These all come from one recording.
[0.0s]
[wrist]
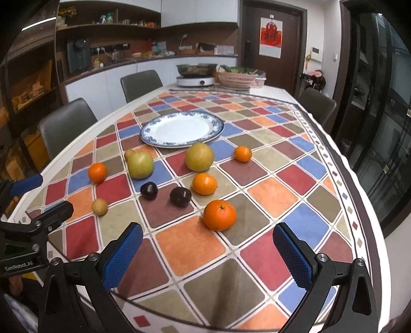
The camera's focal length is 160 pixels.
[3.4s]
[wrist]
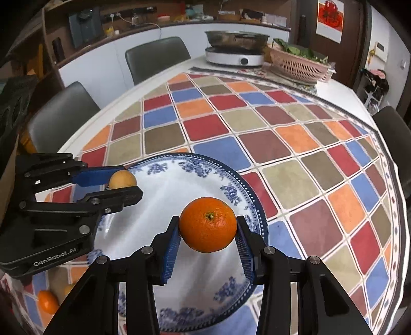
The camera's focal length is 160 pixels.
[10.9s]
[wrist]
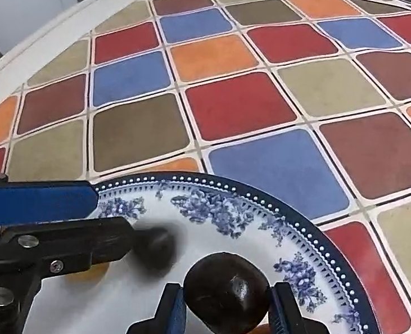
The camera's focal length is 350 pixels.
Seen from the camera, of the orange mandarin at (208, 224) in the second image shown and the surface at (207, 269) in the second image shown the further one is the surface at (207, 269) in the second image shown.
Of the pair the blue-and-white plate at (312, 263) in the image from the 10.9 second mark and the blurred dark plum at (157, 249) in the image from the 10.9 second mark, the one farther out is the blurred dark plum.
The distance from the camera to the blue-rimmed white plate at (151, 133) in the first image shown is 37.8 centimeters.
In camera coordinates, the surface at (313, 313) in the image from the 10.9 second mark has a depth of 13.8 centimeters.
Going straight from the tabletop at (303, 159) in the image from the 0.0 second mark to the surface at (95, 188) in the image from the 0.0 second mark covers 44.6 centimeters.
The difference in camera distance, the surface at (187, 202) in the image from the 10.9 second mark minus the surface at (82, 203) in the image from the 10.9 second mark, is 3.3 centimeters.
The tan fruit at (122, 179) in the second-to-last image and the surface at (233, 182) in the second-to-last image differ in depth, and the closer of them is the tan fruit at (122, 179) in the second-to-last image.
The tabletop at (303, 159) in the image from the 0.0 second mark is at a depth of 31.9 centimeters.
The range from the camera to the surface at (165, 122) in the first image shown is 43.4 centimeters.
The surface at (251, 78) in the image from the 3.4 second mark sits 41.8 centimeters from the camera.
